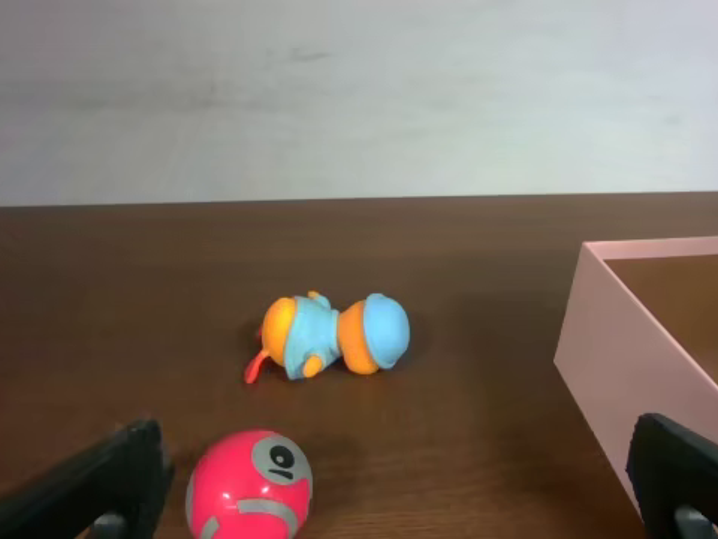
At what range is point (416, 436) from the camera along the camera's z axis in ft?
0.996

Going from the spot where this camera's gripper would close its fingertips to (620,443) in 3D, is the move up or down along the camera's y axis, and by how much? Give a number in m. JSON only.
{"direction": "down", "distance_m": 0.068}

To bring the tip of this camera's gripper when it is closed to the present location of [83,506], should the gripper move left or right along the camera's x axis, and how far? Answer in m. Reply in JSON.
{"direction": "left", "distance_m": 0.048}

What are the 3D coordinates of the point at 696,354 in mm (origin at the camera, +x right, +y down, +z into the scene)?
(257, 64, 345)

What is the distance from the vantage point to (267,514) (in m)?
0.216

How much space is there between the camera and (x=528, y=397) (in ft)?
1.068

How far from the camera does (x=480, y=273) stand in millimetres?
465

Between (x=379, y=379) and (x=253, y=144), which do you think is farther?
(x=253, y=144)

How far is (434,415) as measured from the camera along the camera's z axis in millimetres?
317

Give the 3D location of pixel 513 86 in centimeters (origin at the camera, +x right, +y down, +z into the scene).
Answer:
(18.5, -21.8, 56.2)

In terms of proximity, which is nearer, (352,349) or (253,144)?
(352,349)

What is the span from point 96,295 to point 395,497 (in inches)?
13.03

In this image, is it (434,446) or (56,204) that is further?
(56,204)

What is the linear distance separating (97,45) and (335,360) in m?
0.436

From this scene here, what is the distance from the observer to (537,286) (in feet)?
1.448

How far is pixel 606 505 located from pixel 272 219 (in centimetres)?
44.4

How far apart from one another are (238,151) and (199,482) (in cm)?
45.1

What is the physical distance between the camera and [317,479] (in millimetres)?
282

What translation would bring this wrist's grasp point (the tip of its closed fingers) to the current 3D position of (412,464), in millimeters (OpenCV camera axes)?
(24, 82, 191)

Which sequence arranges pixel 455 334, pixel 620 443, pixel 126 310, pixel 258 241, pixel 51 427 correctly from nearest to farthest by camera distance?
pixel 620 443 < pixel 51 427 < pixel 455 334 < pixel 126 310 < pixel 258 241

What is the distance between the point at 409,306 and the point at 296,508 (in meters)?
0.225

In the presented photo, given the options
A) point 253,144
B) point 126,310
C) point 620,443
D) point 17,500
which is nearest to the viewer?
point 17,500

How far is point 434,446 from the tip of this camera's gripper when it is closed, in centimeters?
21.8

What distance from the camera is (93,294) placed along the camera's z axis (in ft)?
1.498

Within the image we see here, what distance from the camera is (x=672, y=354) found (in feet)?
0.712

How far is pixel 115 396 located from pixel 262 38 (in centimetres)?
39.2

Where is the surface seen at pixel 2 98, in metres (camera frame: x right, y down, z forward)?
(-0.389, -0.188, 0.567)
